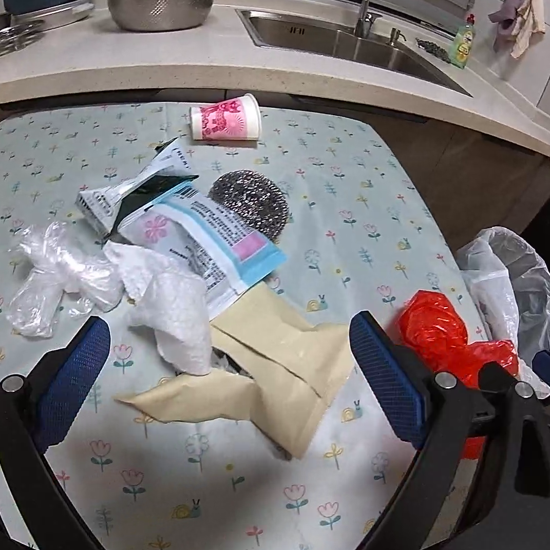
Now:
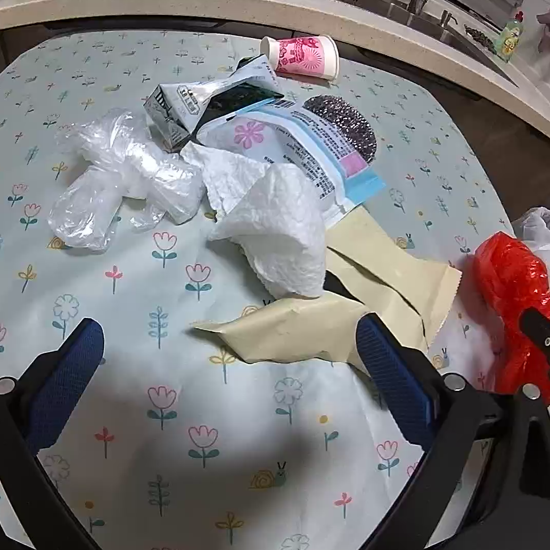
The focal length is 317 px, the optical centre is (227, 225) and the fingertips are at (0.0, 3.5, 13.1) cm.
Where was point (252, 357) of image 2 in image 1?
[165, 418]
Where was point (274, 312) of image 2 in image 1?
[172, 387]
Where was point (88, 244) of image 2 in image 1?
[37, 333]
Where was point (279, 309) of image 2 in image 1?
[176, 384]
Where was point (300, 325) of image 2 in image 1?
[195, 395]
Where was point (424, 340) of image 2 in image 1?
[320, 401]
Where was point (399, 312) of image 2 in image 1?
[286, 382]
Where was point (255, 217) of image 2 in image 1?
[147, 315]
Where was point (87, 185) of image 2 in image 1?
[32, 285]
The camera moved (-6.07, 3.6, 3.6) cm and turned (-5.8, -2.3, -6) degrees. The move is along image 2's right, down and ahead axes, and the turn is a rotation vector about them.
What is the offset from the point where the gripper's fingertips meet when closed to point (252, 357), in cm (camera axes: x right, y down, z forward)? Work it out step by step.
Match in image 1: (165, 418)
Lens distortion: too large to triangulate
Estimated depth ~ 15.8 cm
Right of the camera ~ 1.4 cm
Down from the camera ~ 7.0 cm
Offset = (right, down, depth) - fingertips = (1.4, 7.0, 15.8) - (0.0, 3.5, 13.1) = (1.4, 3.5, 2.7) cm
Would closing now pinch that exact spot? no
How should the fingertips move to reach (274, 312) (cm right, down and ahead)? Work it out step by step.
Match in image 1: (172, 387)
Lens distortion: too large to triangulate
Estimated depth ~ 15.3 cm
Right of the camera ~ 2.4 cm
Down from the camera ~ 4.3 cm
Offset = (right, down, depth) - fingertips = (2.4, 4.3, 15.3) - (0.0, 3.5, 13.1) = (2.4, 0.8, 2.2) cm
Would closing now pinch that exact spot? no
